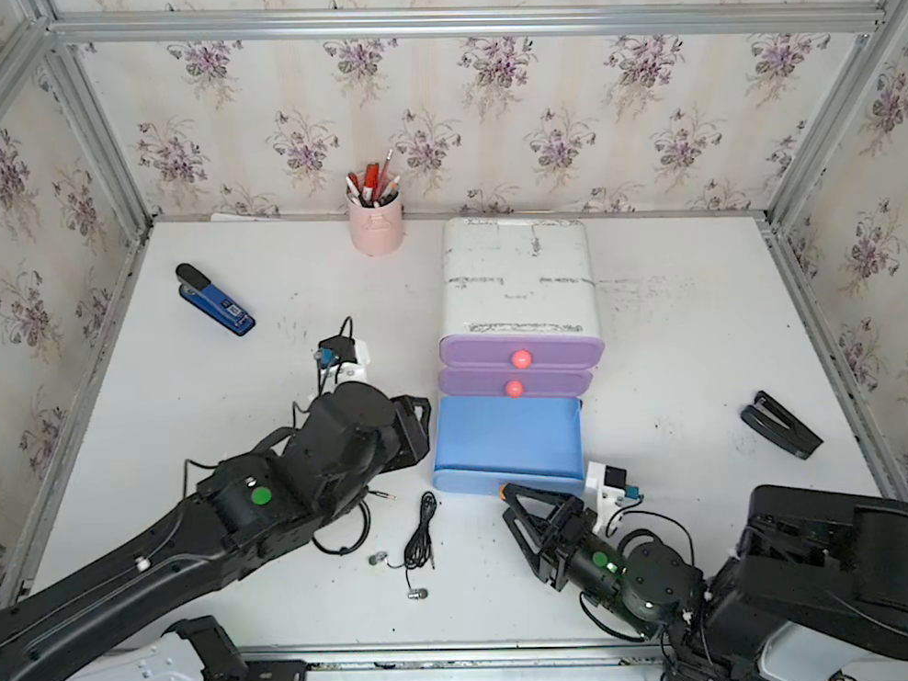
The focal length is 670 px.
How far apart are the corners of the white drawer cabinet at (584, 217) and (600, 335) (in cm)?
17.9
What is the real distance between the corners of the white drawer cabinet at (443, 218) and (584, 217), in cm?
18.9
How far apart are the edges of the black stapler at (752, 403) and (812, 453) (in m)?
0.097
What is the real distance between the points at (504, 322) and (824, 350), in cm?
62.0
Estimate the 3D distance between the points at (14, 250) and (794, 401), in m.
1.140
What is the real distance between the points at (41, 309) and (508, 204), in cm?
78.7
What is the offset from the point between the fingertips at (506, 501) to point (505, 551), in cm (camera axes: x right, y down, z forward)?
0.4, 8.2, 5.6
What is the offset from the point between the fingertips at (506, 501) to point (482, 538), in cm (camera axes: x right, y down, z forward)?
-2.3, 7.1, 7.2
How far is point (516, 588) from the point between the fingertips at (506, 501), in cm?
12.4
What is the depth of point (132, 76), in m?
1.048
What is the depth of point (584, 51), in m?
1.035
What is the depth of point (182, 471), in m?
0.517
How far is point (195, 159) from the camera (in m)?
1.169
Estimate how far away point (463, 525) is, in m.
0.876
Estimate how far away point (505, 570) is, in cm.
83.8
